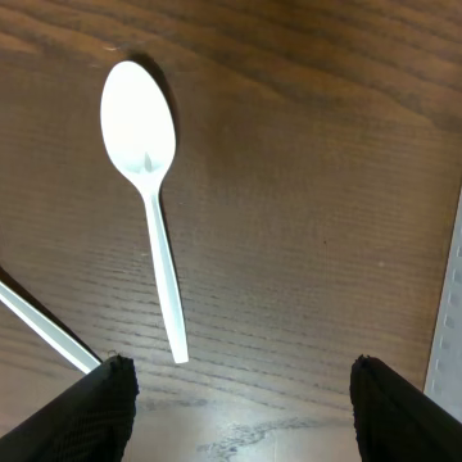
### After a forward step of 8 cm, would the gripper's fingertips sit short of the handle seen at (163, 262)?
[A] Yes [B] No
[A] Yes

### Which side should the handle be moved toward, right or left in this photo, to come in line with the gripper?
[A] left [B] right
[B] right

